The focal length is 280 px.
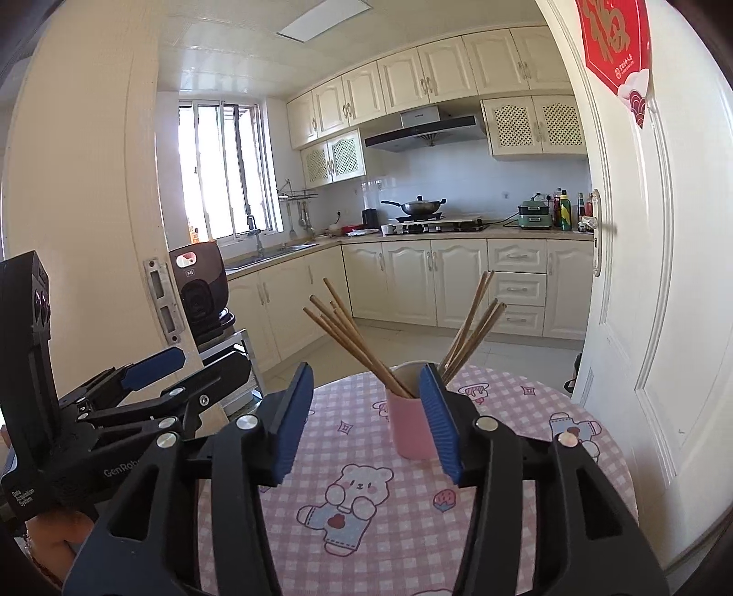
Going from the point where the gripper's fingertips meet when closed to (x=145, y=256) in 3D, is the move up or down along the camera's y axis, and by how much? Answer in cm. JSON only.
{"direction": "up", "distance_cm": 9.9}

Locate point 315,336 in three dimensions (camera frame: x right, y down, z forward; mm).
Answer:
(-390, 291, 2155)

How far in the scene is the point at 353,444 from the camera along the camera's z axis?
1.183ft

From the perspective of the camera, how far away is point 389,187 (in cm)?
247.2

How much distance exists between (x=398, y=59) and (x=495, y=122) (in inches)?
35.61

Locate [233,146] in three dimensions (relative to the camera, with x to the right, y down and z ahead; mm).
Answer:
(-1178, -1358, 2061)

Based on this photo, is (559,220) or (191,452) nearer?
(191,452)

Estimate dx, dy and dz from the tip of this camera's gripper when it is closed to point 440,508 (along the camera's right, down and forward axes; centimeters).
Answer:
(7.9, 19.2, 10.8)

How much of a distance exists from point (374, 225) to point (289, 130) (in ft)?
4.345

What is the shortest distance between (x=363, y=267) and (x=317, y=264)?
1.256ft

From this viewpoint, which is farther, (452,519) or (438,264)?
(438,264)

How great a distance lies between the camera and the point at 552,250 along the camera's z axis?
142.6 cm

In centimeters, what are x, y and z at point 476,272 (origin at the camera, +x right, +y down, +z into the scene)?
(73.0, -17.5, 177.5)

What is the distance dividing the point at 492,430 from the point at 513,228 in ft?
6.478

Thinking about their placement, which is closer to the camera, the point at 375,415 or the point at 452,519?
the point at 452,519

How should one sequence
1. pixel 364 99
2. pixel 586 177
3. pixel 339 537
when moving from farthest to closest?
pixel 364 99 → pixel 586 177 → pixel 339 537

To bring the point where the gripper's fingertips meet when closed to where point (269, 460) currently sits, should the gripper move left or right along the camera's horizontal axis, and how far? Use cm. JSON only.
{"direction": "left", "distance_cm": 2.8}

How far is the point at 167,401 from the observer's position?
0.288 feet

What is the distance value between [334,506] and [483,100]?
7.289ft

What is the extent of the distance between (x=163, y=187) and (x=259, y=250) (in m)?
0.961

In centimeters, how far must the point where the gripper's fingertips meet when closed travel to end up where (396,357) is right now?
182.4

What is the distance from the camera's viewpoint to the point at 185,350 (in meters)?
0.394

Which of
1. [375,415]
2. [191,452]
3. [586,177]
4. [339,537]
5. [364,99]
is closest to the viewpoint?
[191,452]

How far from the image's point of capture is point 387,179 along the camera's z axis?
96.60 inches

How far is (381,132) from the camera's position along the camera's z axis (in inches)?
85.74

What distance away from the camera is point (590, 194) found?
1360 mm

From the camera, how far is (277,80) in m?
1.841
